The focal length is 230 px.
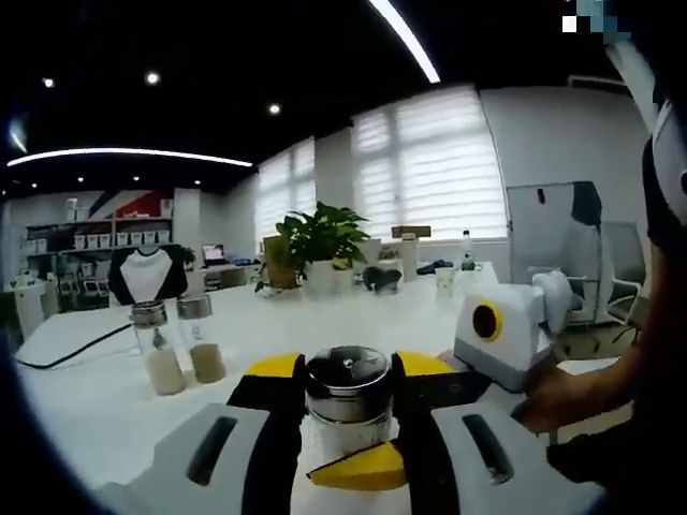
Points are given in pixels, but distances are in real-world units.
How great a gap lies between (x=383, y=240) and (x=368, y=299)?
1876 millimetres

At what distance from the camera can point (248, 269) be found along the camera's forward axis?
275.0 cm

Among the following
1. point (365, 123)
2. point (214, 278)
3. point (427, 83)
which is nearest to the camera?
point (427, 83)

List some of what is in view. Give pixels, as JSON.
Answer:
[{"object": "dark sleeve", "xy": [662, 204]}]

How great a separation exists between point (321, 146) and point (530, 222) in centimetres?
279.5

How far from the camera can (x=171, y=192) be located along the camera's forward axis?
3622 mm

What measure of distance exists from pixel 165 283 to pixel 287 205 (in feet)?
9.379

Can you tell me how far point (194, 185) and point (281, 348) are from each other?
5350 millimetres

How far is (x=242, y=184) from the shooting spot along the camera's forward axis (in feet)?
14.277

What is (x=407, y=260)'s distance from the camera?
1026 millimetres

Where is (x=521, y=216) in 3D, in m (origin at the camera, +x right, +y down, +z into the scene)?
(1.393, -0.320, 1.445)

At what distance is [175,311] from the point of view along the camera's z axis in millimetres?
583

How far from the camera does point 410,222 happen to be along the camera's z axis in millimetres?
2357

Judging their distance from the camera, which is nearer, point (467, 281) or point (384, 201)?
point (467, 281)

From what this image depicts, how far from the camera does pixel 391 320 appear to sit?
507 millimetres

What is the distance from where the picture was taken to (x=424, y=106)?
2.095 meters

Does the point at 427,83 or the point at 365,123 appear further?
the point at 365,123

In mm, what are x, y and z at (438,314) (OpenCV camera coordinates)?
(212, 144, 504)
